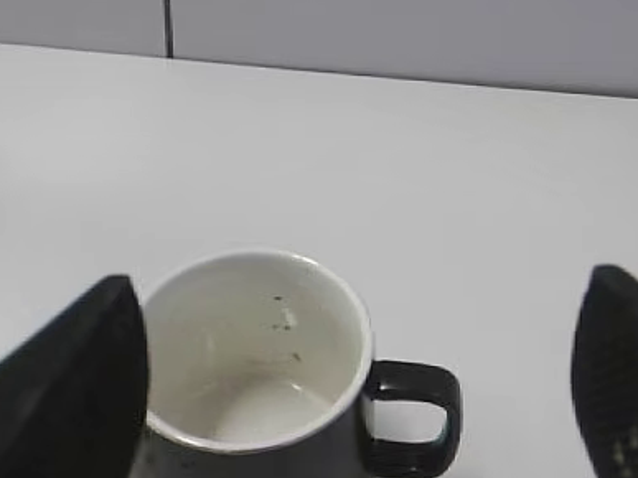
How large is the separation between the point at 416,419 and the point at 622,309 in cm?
24.9

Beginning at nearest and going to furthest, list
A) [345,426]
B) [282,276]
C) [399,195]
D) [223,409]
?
[345,426] < [282,276] < [223,409] < [399,195]

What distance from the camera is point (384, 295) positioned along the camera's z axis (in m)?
0.392

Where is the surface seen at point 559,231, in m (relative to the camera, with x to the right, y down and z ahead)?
(0.130, -0.004, 0.430)

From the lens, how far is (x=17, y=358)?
0.097 m

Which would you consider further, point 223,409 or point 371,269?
point 371,269

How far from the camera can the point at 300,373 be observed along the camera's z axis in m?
0.337

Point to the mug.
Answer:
(254,412)

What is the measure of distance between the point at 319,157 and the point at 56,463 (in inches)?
14.99

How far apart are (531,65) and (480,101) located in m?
0.043

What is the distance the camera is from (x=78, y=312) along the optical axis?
0.108 m

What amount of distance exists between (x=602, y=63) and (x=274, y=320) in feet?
1.063

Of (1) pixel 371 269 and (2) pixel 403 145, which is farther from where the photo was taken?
(2) pixel 403 145

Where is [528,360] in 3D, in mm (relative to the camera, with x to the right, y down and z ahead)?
(95, 55, 368)

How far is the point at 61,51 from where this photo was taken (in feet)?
1.734

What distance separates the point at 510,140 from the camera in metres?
0.488

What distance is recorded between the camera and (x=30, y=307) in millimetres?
377

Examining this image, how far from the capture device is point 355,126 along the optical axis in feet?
1.607
